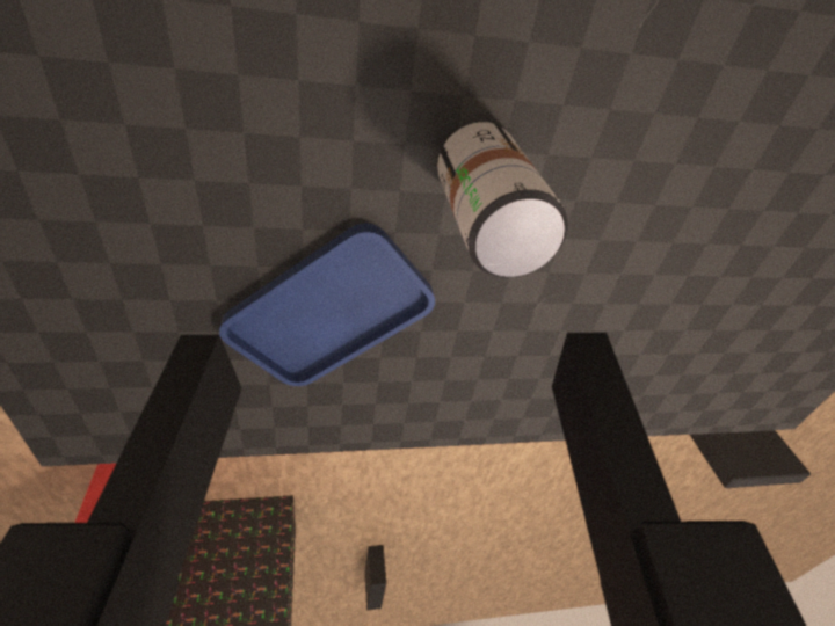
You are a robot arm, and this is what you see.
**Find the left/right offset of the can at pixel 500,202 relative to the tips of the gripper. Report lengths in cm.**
5.6cm right, more or less.

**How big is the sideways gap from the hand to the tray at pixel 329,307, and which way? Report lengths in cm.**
8.1cm left.

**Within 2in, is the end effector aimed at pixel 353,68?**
Yes.

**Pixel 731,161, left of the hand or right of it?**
Right, as far as I can tell.

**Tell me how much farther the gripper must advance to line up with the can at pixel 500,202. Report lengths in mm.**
Around 170mm forward.

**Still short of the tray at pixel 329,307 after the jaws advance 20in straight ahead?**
No.

